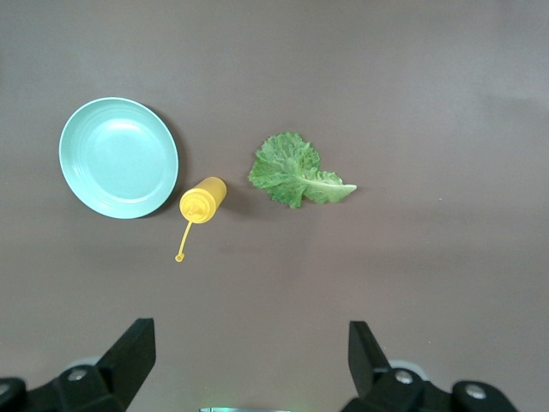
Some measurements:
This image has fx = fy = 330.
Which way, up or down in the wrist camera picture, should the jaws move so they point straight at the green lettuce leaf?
up
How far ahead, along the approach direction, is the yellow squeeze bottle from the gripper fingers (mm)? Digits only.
271
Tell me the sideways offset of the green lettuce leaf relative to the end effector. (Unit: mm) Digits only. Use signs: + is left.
-29
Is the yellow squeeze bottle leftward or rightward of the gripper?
left
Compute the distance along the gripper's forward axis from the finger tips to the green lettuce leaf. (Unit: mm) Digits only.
396
